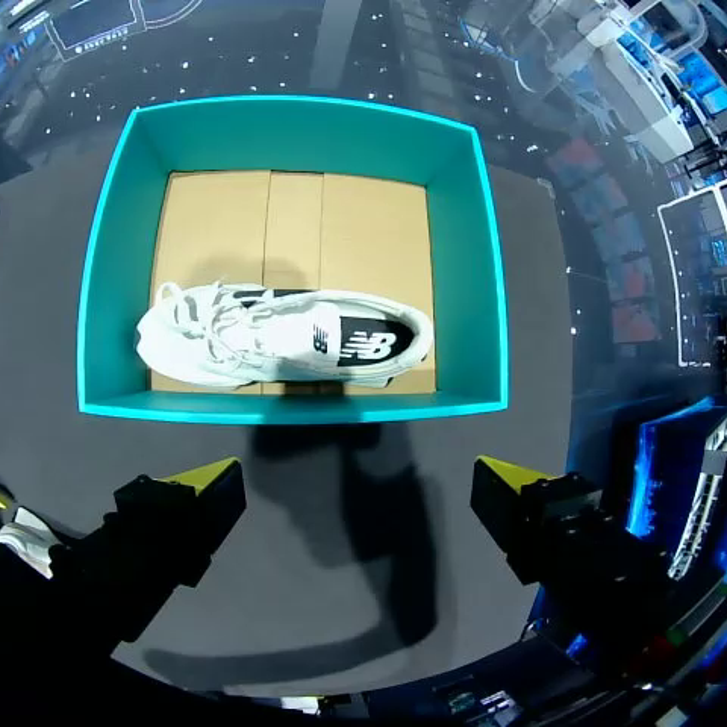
How about the white sneaker at x=227, y=336, does it exceed 3 cm across? True or false?
true

The white sneaker at x=227, y=336 to the teal shoebox at x=238, y=132, how far?
It comes to 22.8 cm.

Quick one: depth of the teal shoebox at x=238, y=132?
About 27.6 cm from the camera.

